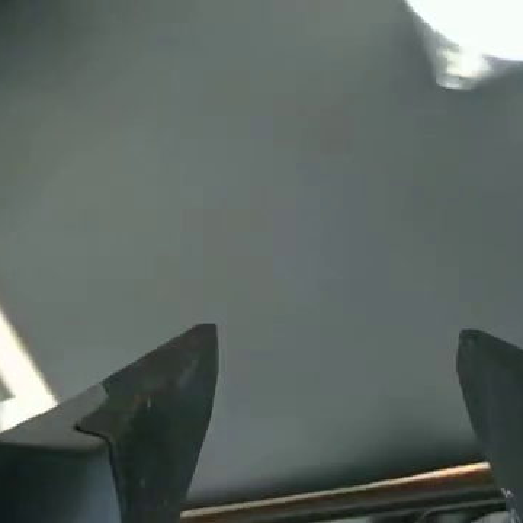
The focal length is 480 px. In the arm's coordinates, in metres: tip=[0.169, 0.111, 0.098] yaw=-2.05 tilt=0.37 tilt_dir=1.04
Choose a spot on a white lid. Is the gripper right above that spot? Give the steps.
White lid: pixel (517, 29)
Spot straight below the gripper: (410, 233)
Offset right in the image: about 0.028 m
Offset up in the image: about 0.064 m
Image right, in the arm's axes = (cos(yaw), sin(yaw)) = (cos(-2.05), sin(-2.05)) = (-0.461, -0.887)
Image up, in the arm's axes = (-sin(yaw), cos(yaw)) = (0.887, -0.461)
Move = offset right * image right + offset up * image up = 0.028 * (-0.461, -0.887) + 0.064 * (0.887, -0.461) = (0.044, -0.054) m
Goal = tip + move = (0.169, 0.111) + (0.044, -0.054) = (0.213, 0.057) m
Length of the move = sqrt(0.044^2 + (-0.054)^2) = 0.070 m
Lined up (within 0.02 m)? 0.070 >= 0.02, so no
